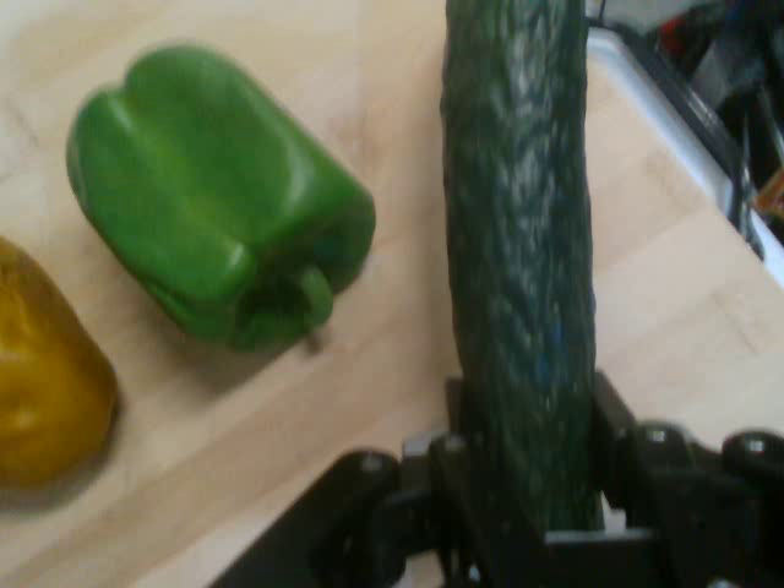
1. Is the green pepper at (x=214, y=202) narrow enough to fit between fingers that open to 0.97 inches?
no
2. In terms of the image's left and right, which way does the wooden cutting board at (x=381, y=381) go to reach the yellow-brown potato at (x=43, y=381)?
left
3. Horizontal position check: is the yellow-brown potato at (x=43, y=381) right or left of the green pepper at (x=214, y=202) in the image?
left
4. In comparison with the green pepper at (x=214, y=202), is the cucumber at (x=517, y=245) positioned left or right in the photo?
right
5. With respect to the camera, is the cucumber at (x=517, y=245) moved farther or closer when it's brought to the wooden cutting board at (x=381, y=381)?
farther
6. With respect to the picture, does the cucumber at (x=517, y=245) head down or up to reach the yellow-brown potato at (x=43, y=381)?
down
